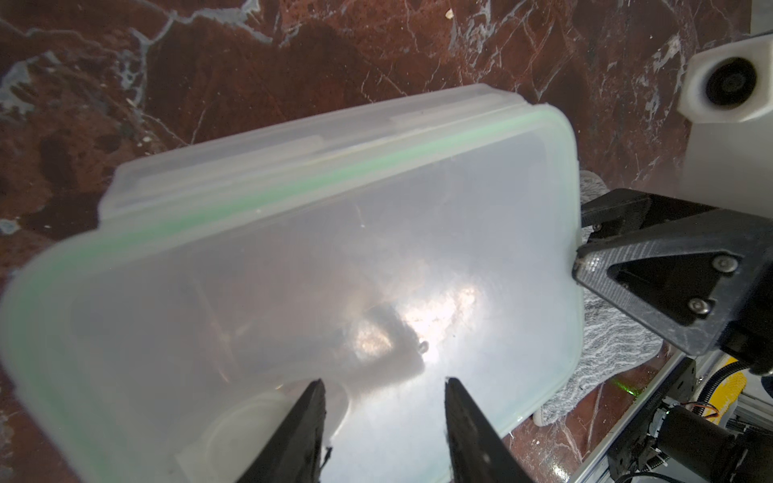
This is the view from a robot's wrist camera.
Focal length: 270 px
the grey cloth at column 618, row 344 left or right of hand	right
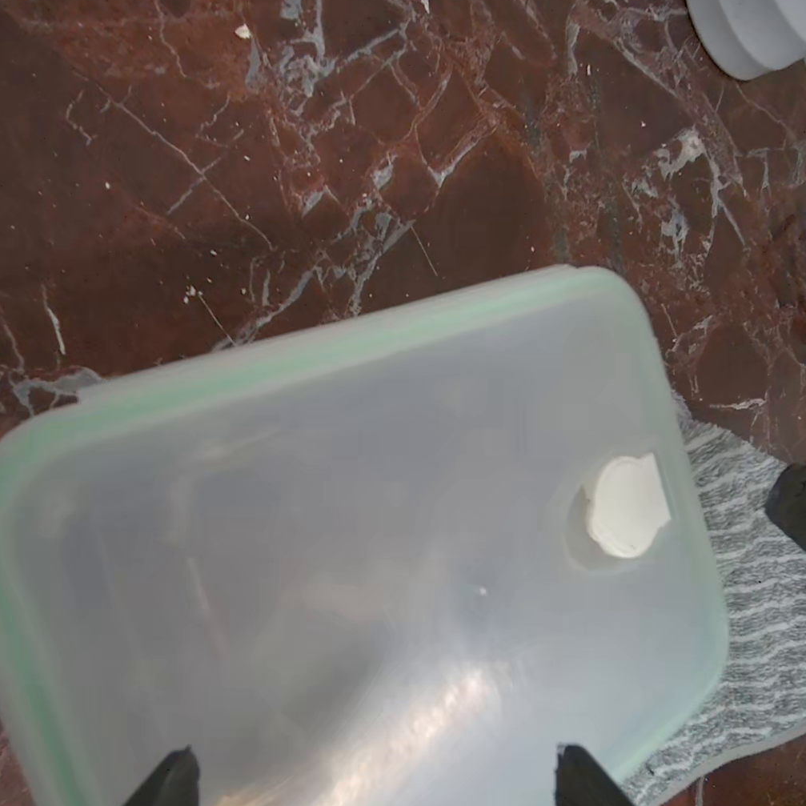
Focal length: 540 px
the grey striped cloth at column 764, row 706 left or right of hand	right
